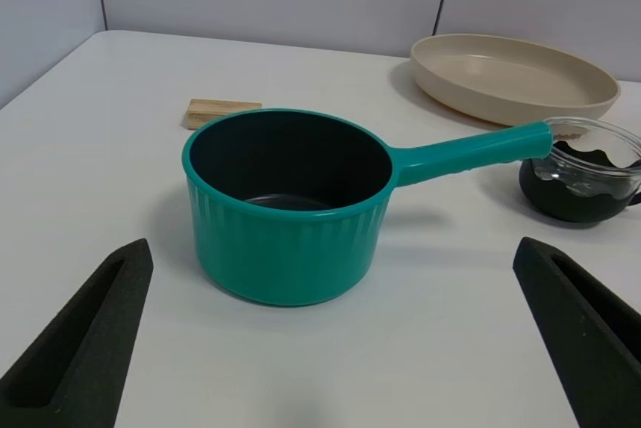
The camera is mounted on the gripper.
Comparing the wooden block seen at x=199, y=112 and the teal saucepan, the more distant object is the wooden block.
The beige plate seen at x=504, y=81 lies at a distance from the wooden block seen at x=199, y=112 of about 36.2 centimeters.
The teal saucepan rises 7.5 centimeters from the table.
